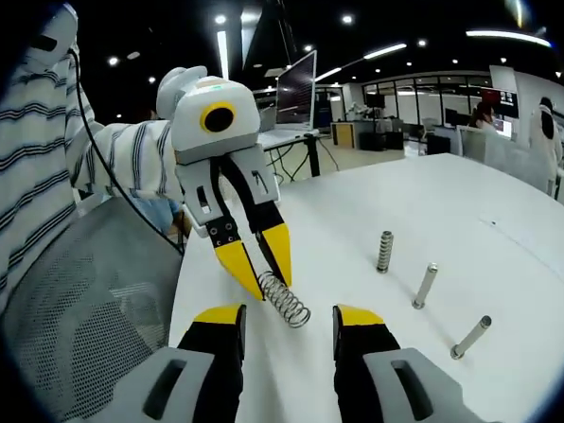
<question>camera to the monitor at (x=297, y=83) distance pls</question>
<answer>About 21.1 inches</answer>
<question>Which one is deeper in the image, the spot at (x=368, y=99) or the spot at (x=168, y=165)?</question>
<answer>The spot at (x=368, y=99)</answer>
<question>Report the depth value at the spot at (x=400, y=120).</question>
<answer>About 169.4 inches</answer>
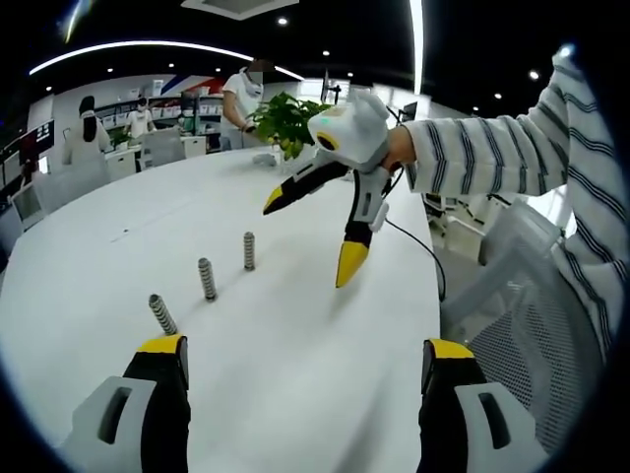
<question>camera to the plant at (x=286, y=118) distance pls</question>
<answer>About 25.3 inches</answer>
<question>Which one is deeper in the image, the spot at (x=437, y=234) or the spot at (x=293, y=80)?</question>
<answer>The spot at (x=293, y=80)</answer>
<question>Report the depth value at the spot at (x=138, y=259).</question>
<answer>About 10.2 inches</answer>
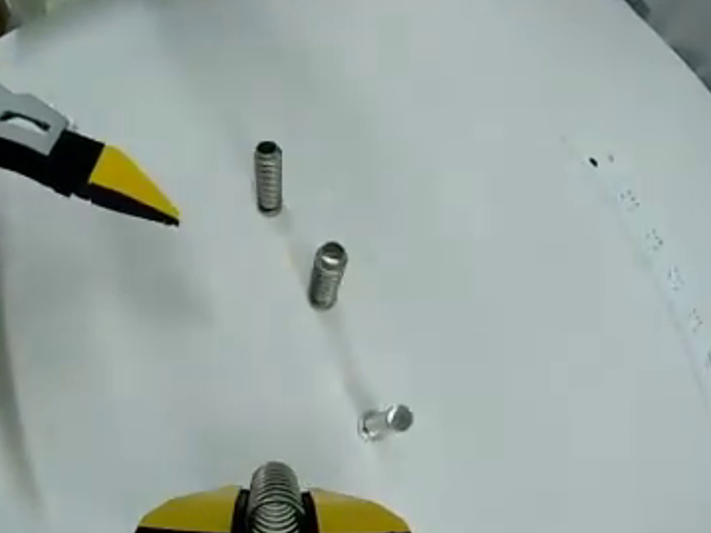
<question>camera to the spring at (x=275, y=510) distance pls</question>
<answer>About 4.0 inches</answer>
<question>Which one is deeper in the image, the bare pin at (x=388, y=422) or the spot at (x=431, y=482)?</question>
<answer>The spot at (x=431, y=482)</answer>
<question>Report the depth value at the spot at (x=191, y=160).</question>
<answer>About 10.8 inches</answer>
